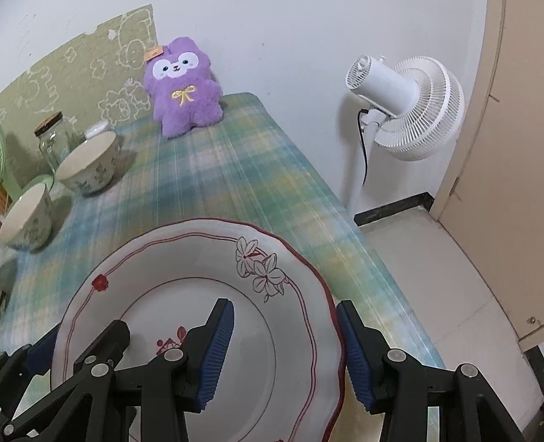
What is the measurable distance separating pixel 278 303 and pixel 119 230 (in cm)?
26.0

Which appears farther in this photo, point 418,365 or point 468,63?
point 468,63

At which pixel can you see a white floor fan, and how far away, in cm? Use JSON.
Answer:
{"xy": [405, 102], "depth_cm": 47.2}

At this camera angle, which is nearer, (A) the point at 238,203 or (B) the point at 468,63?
(A) the point at 238,203

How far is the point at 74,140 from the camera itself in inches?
15.39

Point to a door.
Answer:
(533, 143)

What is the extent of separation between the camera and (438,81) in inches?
15.99

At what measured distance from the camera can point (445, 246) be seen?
1.025m

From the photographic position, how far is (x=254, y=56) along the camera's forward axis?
0.503m

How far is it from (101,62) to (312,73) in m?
0.506

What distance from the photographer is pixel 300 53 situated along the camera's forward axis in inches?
20.69

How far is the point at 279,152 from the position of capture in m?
0.356

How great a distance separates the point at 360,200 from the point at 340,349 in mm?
1012

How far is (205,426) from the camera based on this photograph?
100mm

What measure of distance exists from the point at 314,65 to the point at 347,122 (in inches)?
8.68

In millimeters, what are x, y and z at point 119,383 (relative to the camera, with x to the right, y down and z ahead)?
(-52, 52, 61)

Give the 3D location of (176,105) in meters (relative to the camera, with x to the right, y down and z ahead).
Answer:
(-0.168, -0.206, 0.398)

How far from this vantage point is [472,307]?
80.6 cm

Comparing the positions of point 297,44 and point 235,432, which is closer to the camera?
point 235,432
